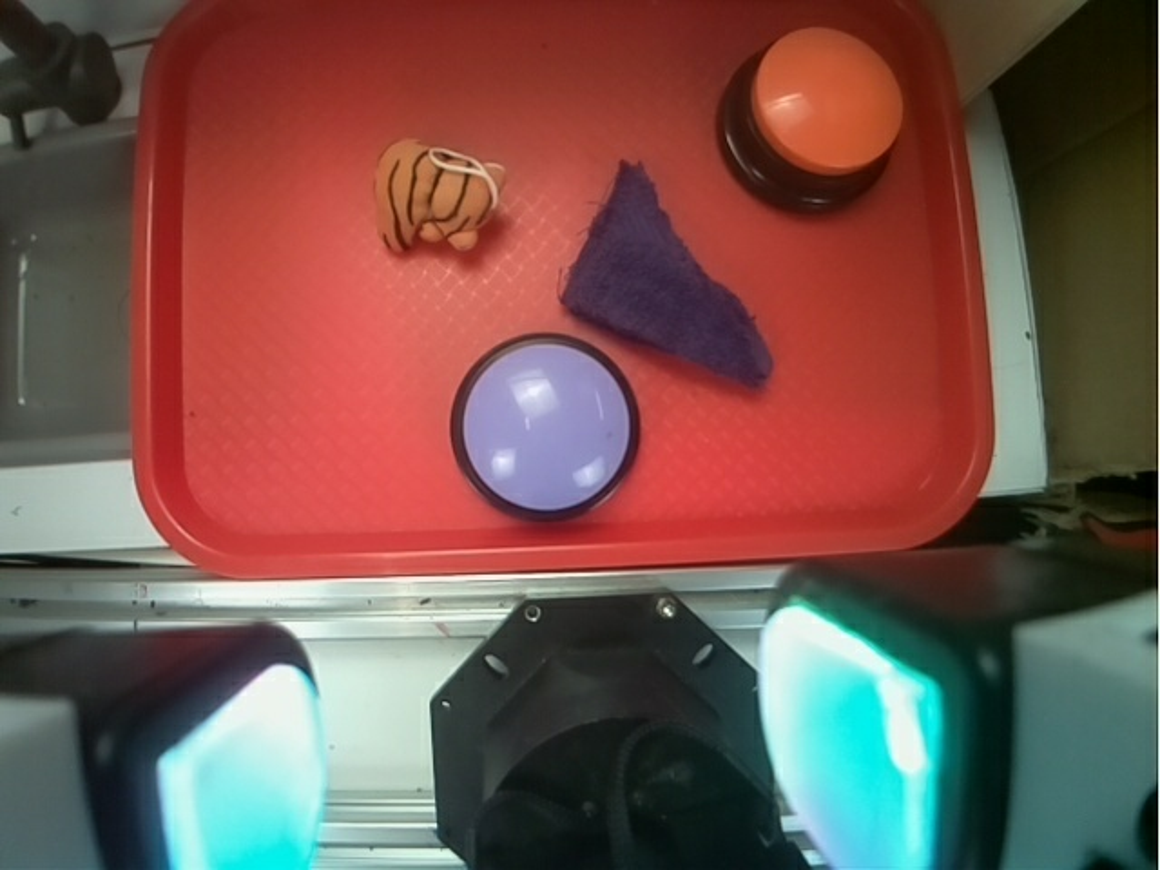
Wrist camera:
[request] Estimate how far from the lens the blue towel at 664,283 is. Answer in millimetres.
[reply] 284mm
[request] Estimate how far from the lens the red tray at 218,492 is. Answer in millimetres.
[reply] 293mm
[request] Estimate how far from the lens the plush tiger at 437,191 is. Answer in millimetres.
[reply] 272mm
